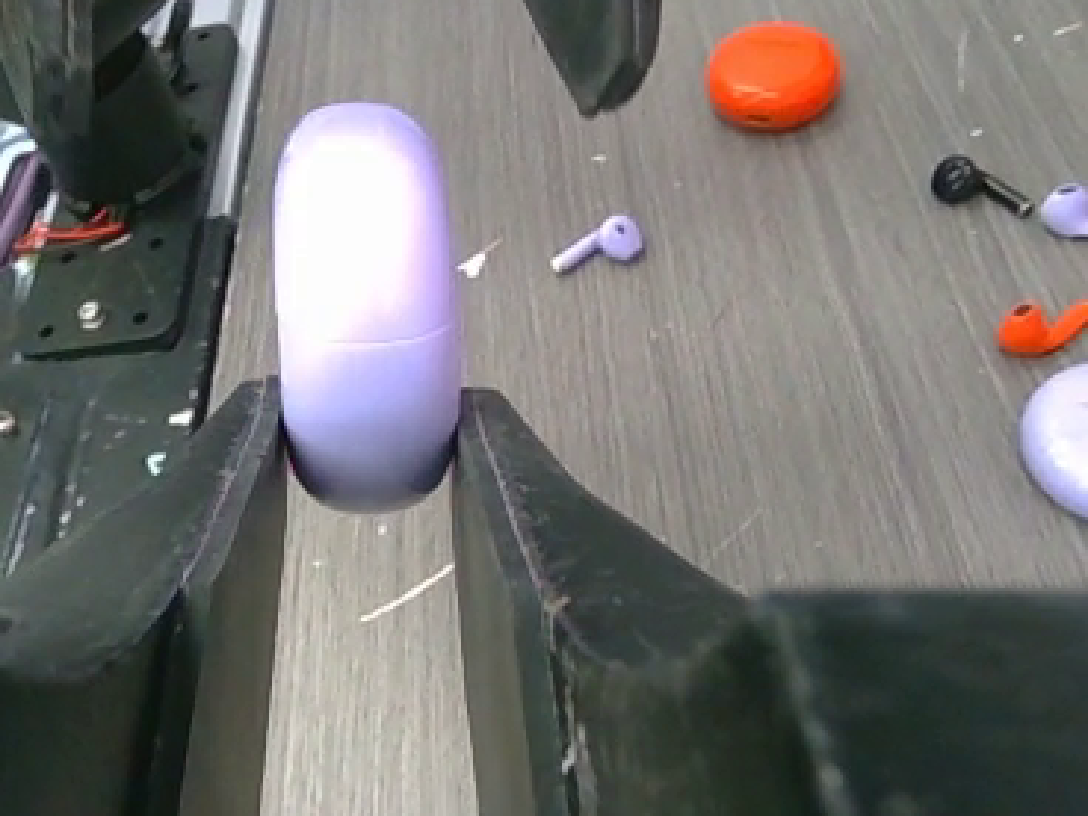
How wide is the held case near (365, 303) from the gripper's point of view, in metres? The held case near (365, 303): about 0.019m.
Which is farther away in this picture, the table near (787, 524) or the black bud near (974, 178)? I'd go with the black bud.
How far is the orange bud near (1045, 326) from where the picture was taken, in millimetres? Close to 349mm.
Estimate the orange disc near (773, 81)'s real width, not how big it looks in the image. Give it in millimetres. I'd estimate 48mm.
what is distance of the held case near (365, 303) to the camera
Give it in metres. It's about 0.120m away.
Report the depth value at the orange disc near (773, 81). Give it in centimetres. The depth is 43.4cm.
